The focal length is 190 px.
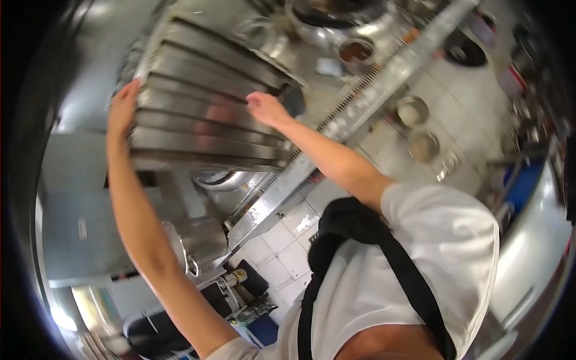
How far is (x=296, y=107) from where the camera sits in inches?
26.49

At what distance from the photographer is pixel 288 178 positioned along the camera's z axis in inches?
27.17

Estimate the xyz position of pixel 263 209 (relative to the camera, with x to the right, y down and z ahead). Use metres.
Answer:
(-0.139, 0.131, 0.766)

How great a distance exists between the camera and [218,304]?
1258 millimetres

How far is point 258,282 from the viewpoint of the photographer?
1.786m

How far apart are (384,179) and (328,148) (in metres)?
0.129

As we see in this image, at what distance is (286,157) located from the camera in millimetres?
767

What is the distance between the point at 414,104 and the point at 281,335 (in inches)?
52.68

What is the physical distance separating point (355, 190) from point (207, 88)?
0.474 m

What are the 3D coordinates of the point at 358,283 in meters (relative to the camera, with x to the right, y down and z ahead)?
(0.075, 0.128, 0.190)

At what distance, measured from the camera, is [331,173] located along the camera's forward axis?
0.387m

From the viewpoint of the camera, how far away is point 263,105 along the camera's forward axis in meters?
0.412

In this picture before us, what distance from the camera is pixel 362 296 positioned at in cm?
16.4

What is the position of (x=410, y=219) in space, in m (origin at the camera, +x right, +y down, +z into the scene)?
(0.140, 0.051, 0.193)

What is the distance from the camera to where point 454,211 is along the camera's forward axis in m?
0.143
